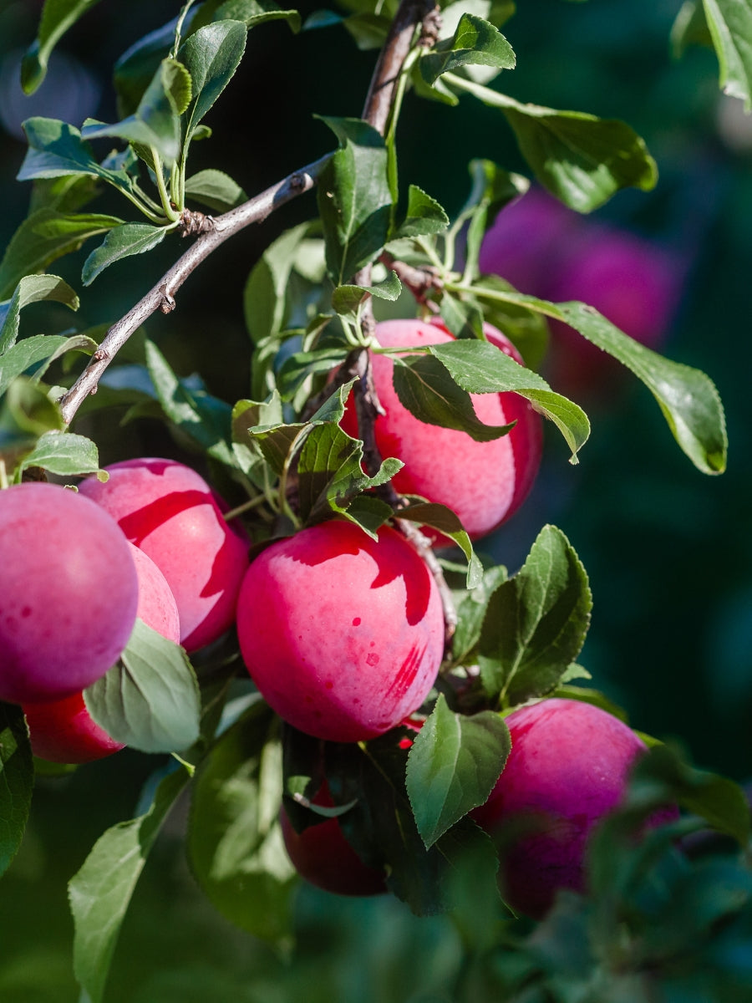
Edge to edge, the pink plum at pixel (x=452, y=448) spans 4.8 cm.
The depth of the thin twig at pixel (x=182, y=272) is 25.9 cm.
